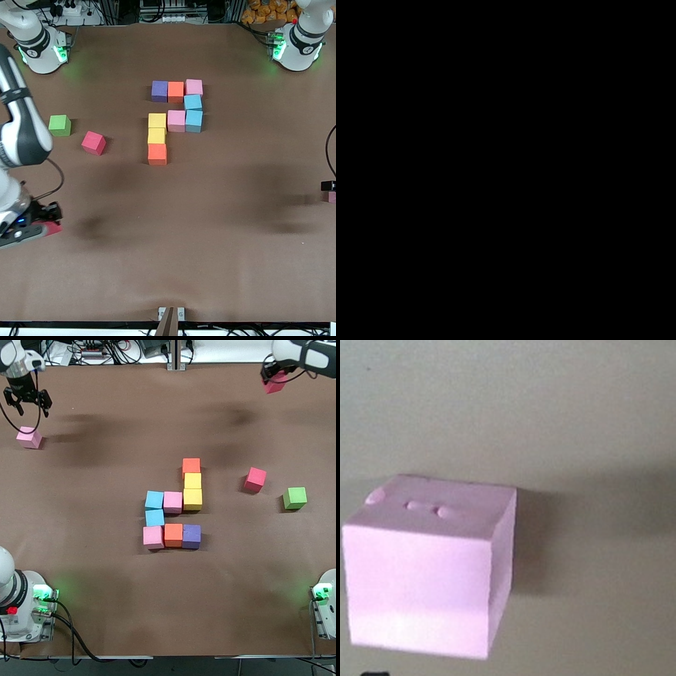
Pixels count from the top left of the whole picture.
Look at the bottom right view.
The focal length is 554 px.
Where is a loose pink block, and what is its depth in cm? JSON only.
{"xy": [428, 569], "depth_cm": 23.0}
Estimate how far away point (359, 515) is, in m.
0.234
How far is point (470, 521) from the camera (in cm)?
23.9
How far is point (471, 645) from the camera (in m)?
0.242
